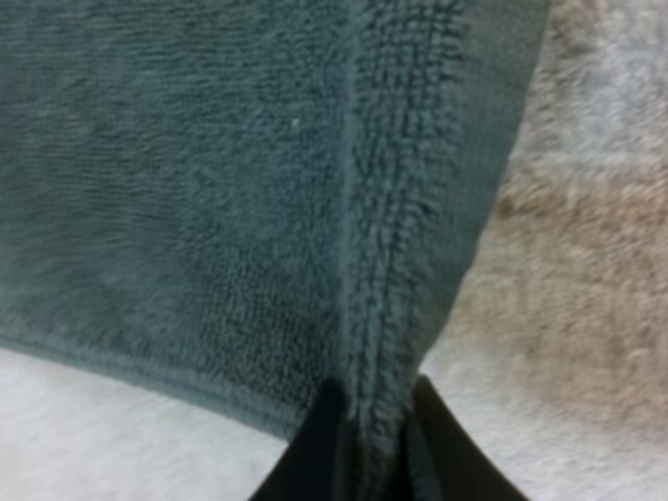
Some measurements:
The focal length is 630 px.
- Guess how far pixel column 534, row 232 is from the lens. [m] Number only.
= 0.149
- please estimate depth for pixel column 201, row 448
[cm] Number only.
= 20.6
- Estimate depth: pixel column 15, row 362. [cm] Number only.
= 22.3
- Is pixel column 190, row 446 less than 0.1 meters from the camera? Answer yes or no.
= No
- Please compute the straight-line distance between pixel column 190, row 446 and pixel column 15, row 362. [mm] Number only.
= 71
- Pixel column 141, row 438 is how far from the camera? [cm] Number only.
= 21.4
